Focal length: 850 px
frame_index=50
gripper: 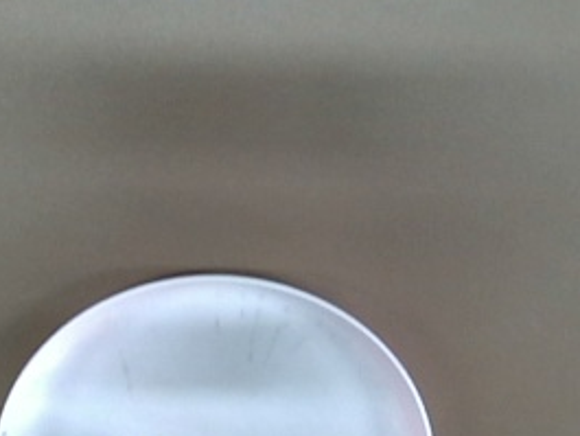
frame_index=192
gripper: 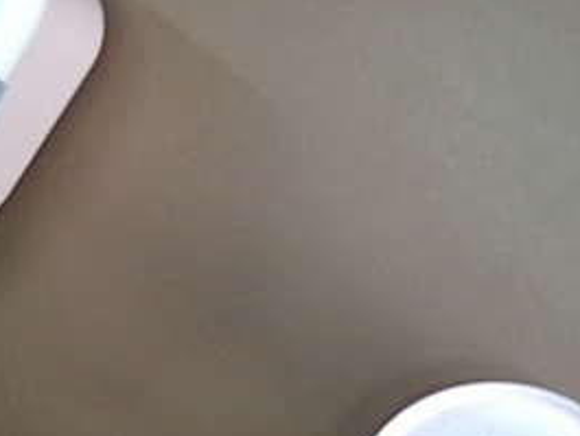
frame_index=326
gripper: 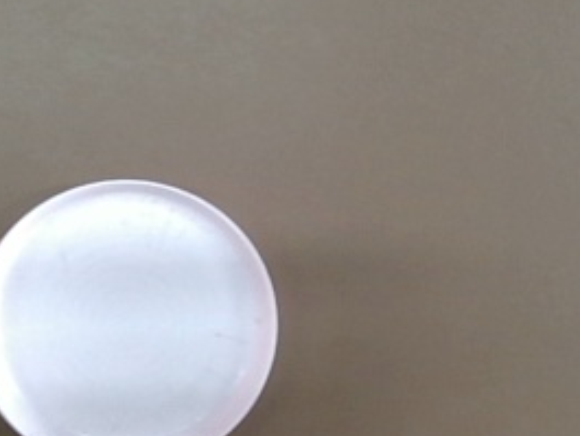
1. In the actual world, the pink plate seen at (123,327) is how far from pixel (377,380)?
Roughly 174 millimeters.
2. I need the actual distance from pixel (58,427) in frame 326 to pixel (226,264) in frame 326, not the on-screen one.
Roughly 150 millimeters.
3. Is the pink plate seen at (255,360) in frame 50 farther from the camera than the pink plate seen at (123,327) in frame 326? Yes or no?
No.
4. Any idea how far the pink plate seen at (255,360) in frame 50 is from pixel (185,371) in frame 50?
Roughly 30 millimeters.
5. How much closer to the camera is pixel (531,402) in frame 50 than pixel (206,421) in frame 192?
201 millimeters.
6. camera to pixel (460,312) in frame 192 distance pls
Roughly 532 millimeters.
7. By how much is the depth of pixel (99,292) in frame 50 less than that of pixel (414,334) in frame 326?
231 millimeters.
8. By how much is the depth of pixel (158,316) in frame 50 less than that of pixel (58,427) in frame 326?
182 millimeters.
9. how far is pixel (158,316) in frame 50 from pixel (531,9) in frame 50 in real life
Roughly 181 millimeters.
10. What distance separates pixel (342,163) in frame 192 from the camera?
Roughly 550 millimeters.
